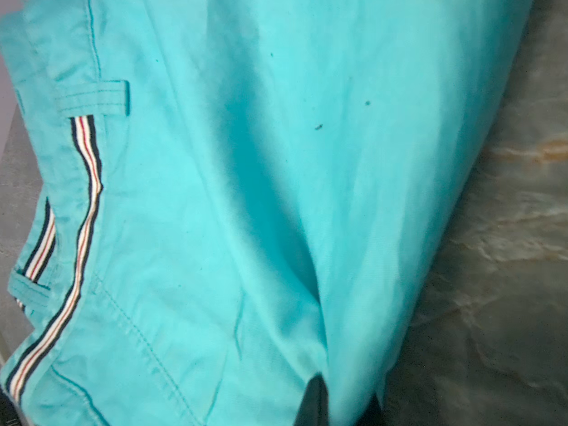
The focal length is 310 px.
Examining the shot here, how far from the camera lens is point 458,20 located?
0.223ft

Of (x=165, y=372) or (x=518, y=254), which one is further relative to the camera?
(x=165, y=372)

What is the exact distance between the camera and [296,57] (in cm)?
10.0

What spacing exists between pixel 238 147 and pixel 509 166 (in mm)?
87

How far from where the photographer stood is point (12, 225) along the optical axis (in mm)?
333

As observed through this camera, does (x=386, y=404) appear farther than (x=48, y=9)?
No

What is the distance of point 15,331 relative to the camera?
11.40 inches

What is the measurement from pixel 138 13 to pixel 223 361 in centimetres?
15.0

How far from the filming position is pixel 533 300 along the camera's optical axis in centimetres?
7.6

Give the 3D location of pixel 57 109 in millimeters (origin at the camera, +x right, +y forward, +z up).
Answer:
(-127, 200, 54)

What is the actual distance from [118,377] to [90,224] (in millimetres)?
78

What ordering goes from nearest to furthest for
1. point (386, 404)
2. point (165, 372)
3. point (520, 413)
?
point (520, 413) < point (386, 404) < point (165, 372)

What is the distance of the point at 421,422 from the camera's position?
0.09 metres

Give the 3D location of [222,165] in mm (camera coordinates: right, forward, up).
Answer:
(-20, 108, 15)

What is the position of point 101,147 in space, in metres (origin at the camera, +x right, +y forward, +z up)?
(-0.094, 0.179, 0.031)

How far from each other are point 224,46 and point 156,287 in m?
0.10

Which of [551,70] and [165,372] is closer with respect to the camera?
[551,70]

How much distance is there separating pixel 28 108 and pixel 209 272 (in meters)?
0.18

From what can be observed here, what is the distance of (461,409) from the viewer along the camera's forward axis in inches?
3.26

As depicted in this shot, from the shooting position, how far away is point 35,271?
236mm

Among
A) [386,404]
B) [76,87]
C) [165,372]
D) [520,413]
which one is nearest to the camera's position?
[520,413]

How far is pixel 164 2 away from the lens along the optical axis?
0.13 m

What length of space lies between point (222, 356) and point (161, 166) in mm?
81
